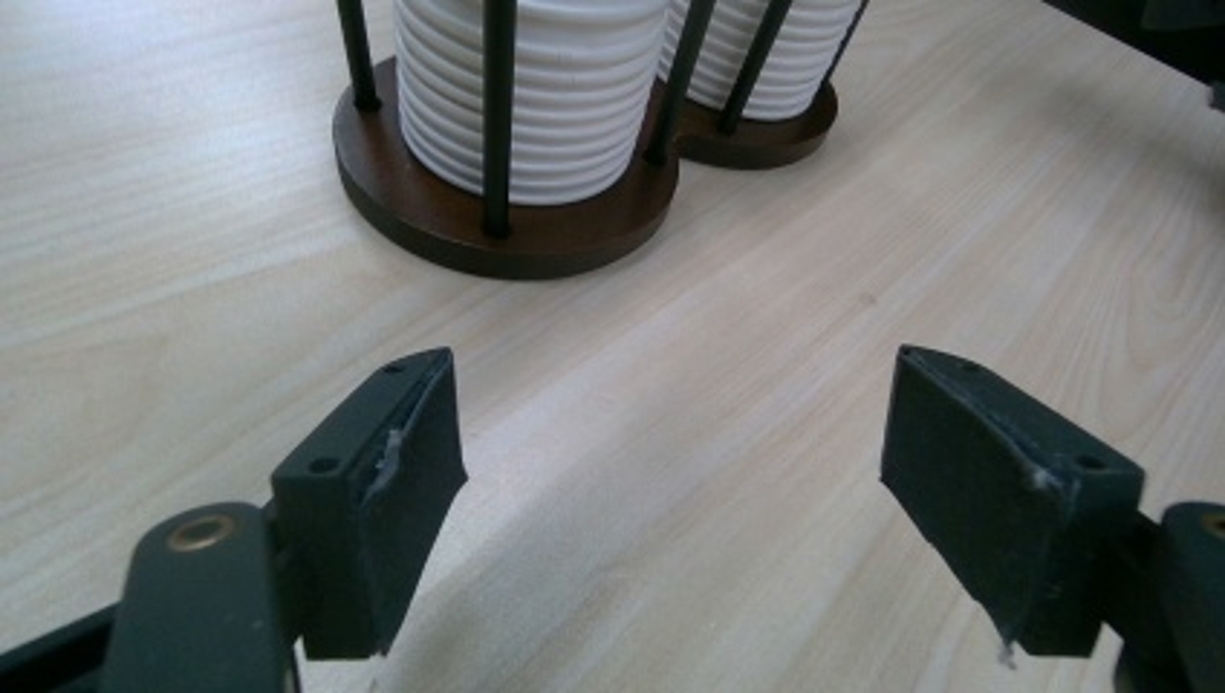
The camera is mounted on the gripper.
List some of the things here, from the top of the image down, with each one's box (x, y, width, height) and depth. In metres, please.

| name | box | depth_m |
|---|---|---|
| white ribbed cup stack | [396, 0, 271, 205] | 0.149 |
| white ribbed cup stack | [659, 0, 202, 121] | 0.211 |
| dark wooden cup holder | [332, 0, 506, 280] | 0.169 |

